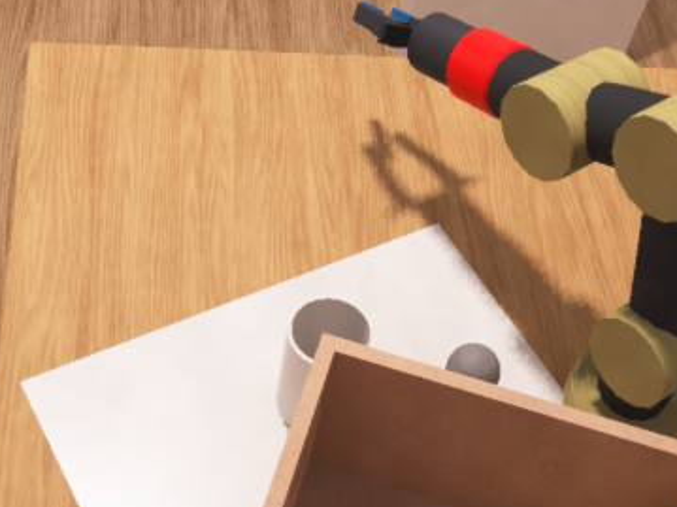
1. The spot at pixel (638, 302) — depth? A rough figure will do.
Somewhere near 925 mm.
2. What distance separates the spot at pixel (623, 178) from the camera? A rough figure will do.
I'd say 860 mm.
3. Guess how far the spot at pixel (517, 78) is from the lens. A rough figure will do.
I'd say 944 mm.
4. Depth estimate for the spot at pixel (615, 283), please. A rough figure will do.
Close to 1141 mm.
5. please estimate depth for the spot at pixel (361, 411)
A rough figure will do.
I'd estimate 900 mm.
6. What's the depth of the spot at pixel (640, 379) in this frame? A rough figure will do.
That's 938 mm.
7. distance camera the spot at pixel (349, 377)
A rough figure will do.
That's 869 mm.
